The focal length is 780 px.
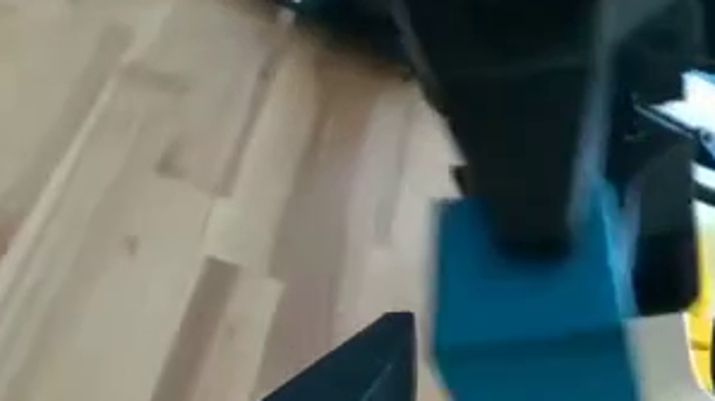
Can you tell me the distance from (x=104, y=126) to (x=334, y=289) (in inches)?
6.30

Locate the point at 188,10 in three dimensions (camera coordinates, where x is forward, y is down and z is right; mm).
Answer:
(551, -127, -109)

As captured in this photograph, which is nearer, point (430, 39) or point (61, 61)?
point (430, 39)

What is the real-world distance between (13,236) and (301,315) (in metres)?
0.149

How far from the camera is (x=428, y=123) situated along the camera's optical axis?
0.582 m

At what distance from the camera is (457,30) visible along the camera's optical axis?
0.463 feet

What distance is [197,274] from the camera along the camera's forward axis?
445 mm

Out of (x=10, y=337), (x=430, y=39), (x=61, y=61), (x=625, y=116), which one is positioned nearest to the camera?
(x=430, y=39)

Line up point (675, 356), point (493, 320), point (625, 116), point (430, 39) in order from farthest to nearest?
point (675, 356), point (625, 116), point (430, 39), point (493, 320)

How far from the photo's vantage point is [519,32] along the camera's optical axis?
0.448 feet

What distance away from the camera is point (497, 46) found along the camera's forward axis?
0.136 m

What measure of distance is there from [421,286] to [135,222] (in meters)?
0.171

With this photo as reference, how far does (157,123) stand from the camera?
49.1 centimetres

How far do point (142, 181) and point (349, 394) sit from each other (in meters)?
0.404

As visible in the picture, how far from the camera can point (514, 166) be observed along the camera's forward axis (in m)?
0.120

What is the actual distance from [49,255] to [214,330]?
88 mm

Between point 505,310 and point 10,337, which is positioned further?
point 10,337

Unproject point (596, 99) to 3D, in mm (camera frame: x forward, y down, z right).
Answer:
(124, -17, 39)

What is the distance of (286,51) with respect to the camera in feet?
1.858

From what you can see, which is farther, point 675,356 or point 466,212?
point 675,356

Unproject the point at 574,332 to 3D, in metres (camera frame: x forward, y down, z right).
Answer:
(0.105, 0.018, 0.030)

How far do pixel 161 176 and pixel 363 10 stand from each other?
0.208 metres

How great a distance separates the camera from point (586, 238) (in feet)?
0.372
